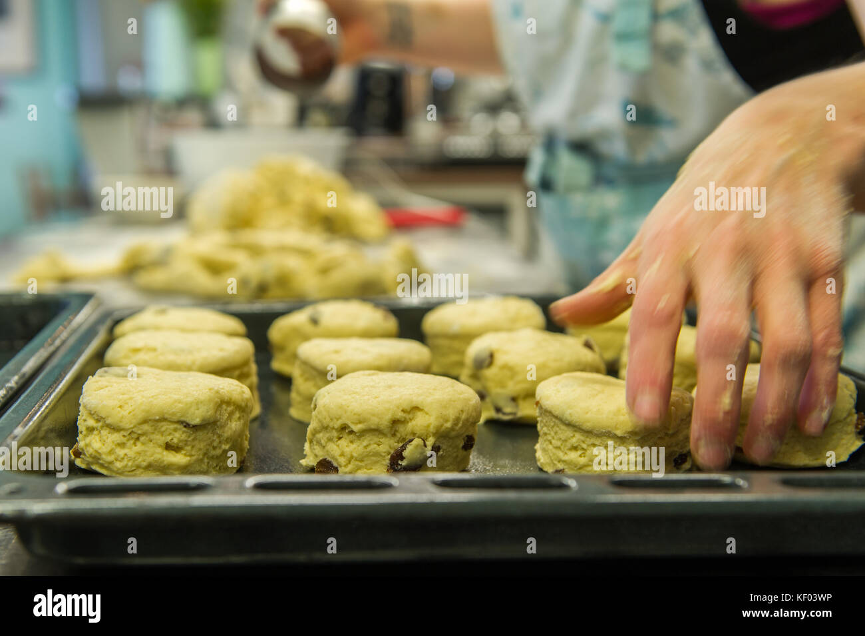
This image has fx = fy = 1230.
[request] Which is the more faraway one, the scone seen at 162,424 or the spot at 138,543? Use a full sentence.
[reply] Of the scone seen at 162,424 and the spot at 138,543, the more distant from the viewpoint is the scone seen at 162,424.
[request] In this picture, how far from the camera is the spot at 410,423 in millimetres? Use a full sentence.
[reply] In camera coordinates, the spot at 410,423 has a depth of 469 mm.
[request] Could you estimate how far the spot at 333,541 is from the camera in millimetres? Use a full sentence.
[reply] The spot at 333,541 is at a depth of 396 mm.
[request] Q: distance between the scone seen at 162,424 and the spot at 410,423 in millimetres? Use a full sentence.
[reply] distance from the scone seen at 162,424 to the spot at 410,423 is roughly 94 mm
